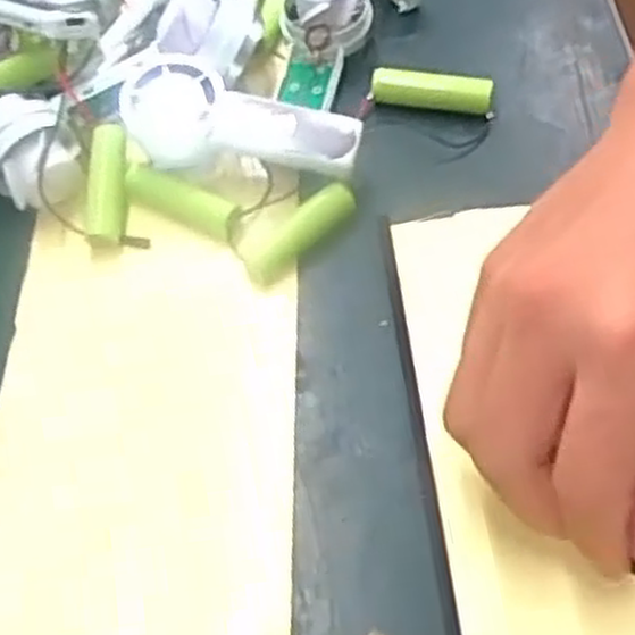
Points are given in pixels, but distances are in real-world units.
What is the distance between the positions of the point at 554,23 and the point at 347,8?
96 mm

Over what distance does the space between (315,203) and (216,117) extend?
51 mm

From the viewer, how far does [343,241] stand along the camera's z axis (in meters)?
0.350

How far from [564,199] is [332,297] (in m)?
0.102

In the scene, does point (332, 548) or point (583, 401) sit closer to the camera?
point (583, 401)

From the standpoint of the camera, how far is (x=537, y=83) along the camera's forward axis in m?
0.387

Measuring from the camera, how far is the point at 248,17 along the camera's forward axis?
1.240 ft

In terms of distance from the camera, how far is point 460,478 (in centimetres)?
31.0

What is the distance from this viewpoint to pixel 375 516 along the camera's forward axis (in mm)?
301

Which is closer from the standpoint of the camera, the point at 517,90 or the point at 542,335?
the point at 542,335

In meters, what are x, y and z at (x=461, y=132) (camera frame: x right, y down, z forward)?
(0.060, -0.077, 0.377)

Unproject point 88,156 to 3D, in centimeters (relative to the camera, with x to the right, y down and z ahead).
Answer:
(-9.6, -6.7, 37.5)

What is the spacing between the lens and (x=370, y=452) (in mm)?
311

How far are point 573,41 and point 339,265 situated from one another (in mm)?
154

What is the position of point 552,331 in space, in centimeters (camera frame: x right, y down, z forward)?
(6.1, 0.4, 23.4)

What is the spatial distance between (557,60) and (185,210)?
17.5cm

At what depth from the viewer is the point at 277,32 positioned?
0.403 meters

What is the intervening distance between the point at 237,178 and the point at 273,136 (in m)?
0.032

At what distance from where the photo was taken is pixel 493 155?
368 millimetres

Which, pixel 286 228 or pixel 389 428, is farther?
pixel 286 228

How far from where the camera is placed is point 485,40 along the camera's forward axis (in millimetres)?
401

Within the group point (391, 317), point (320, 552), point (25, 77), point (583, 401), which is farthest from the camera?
point (25, 77)

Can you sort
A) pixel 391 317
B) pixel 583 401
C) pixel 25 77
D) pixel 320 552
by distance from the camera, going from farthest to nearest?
pixel 25 77 → pixel 391 317 → pixel 320 552 → pixel 583 401
